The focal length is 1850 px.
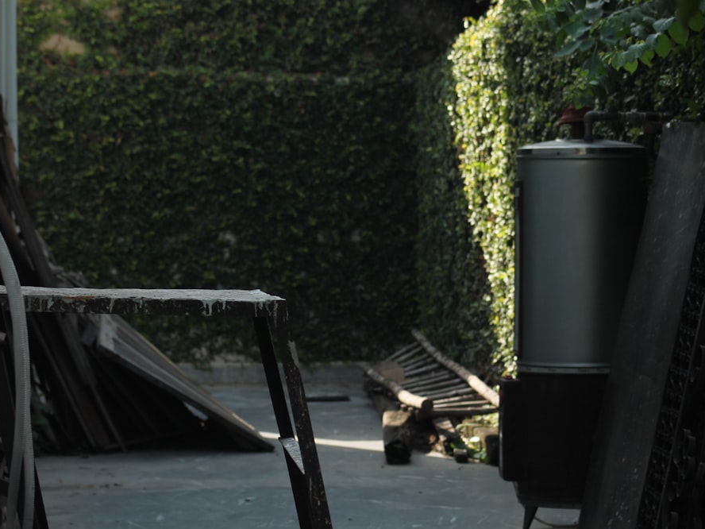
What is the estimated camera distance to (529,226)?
8.80 meters

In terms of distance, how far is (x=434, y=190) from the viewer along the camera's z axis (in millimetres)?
17977

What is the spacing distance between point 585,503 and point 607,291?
3.28ft

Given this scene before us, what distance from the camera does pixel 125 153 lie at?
63.7 feet

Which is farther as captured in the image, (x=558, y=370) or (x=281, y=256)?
(x=281, y=256)

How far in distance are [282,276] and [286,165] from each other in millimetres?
1198

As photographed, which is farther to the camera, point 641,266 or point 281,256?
point 281,256

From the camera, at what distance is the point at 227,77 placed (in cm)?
1972

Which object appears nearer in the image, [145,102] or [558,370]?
[558,370]

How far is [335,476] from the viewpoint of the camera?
1220 centimetres

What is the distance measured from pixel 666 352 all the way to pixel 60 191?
1280cm

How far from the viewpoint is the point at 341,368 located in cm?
2006

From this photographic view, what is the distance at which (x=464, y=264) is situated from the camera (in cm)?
1570

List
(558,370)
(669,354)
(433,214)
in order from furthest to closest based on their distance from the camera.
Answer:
1. (433,214)
2. (558,370)
3. (669,354)

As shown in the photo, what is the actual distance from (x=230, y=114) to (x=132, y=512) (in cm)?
977

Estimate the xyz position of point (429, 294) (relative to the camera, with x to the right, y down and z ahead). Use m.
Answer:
(0.79, 0.30, 18.85)

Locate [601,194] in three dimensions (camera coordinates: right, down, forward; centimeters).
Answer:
(115, -32, 855)

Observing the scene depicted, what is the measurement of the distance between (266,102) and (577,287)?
11.6m

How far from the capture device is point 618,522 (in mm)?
7329

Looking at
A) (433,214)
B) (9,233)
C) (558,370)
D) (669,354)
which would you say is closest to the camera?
(669,354)

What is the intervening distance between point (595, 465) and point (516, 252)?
1.28 m

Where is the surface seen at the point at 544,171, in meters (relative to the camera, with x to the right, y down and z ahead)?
(0.90, -0.44, 8.71)

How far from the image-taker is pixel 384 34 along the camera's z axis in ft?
67.0
